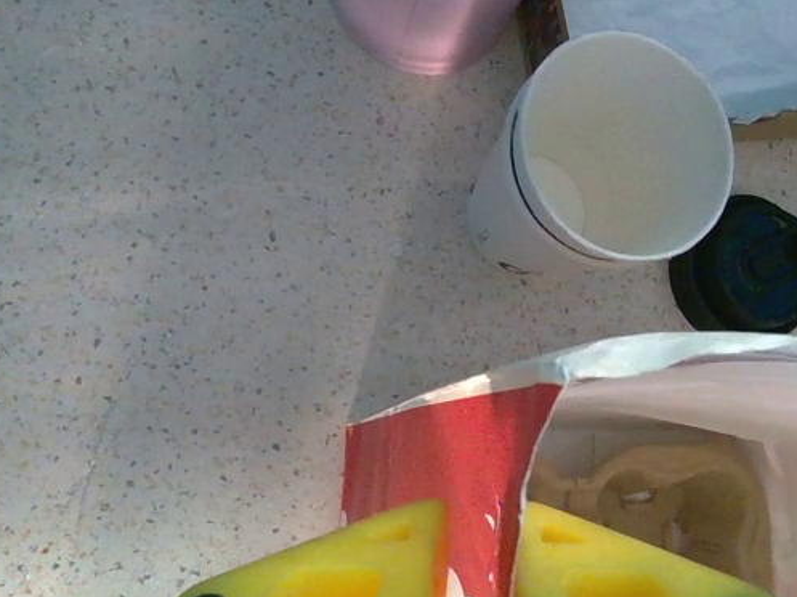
The black lid is the target. Which way does the plain white paper cup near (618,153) have to move in the image to reach it, right or left?
right
In the displayed image, does the plain white paper cup lie down or up relative to the black lid?
up
Looking at this image, is the plain white paper cup too wide for a gripper whose fingers open to 20 centimeters? Reply YES or NO.
NO
